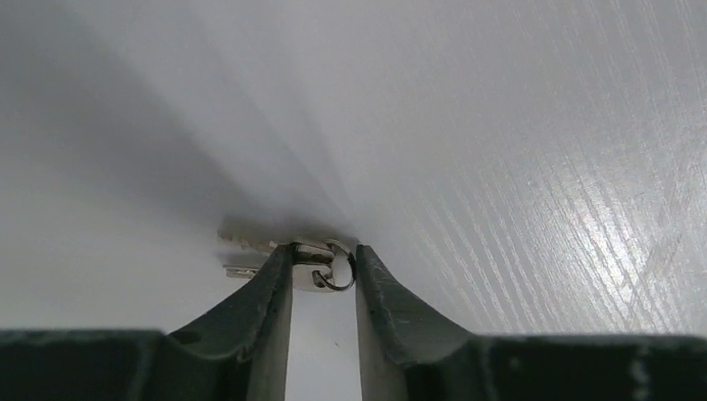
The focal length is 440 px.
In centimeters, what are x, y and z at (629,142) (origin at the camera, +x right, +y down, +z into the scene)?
(7.6, -1.6, 12.3)

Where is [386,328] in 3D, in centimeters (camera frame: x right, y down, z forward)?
(0.6, 2.3, 8.0)

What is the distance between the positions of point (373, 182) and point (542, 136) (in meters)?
0.049

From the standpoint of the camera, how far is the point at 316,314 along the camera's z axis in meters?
0.176

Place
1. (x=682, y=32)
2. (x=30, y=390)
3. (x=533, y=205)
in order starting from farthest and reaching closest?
(x=533, y=205) → (x=682, y=32) → (x=30, y=390)

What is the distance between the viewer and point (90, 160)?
0.136 metres

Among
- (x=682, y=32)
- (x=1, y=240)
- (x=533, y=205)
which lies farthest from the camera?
(x=1, y=240)

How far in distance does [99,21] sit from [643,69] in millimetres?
139

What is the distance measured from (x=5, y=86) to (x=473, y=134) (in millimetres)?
136

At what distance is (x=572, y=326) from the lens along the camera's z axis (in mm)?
171

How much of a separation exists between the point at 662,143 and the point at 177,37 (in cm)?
13.4

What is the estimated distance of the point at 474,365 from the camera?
0.040m

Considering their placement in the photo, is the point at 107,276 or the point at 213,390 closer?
the point at 213,390

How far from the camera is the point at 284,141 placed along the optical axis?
12.9 centimetres

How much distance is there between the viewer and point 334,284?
0.162 meters

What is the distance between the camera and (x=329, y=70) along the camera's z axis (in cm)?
11.5

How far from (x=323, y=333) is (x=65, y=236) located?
0.107 metres

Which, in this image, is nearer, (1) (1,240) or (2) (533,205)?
(2) (533,205)

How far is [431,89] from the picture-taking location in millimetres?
117

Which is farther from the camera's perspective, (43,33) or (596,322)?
(596,322)

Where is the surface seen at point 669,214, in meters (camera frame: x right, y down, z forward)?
(0.096, 0.004, 0.137)

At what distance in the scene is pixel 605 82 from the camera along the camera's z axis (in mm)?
114

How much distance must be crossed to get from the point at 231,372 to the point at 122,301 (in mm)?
153
